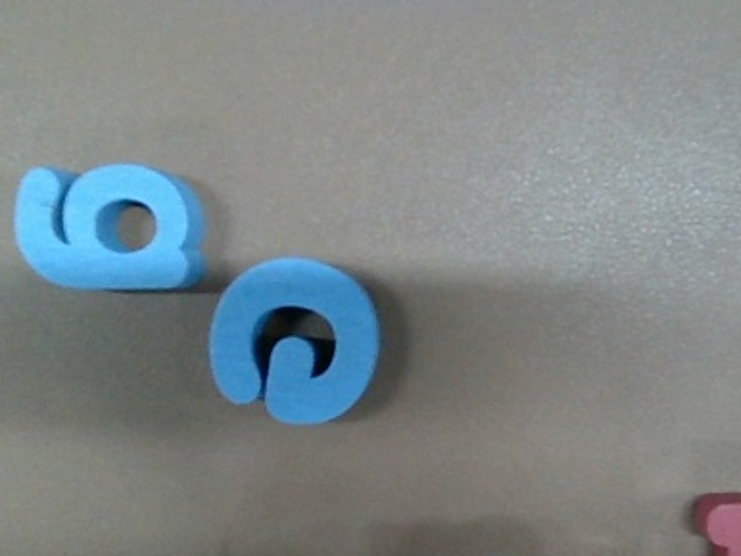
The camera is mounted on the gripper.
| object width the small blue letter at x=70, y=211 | 0.023 m |
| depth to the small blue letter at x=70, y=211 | 0.138 m |
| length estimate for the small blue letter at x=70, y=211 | 0.034 m |
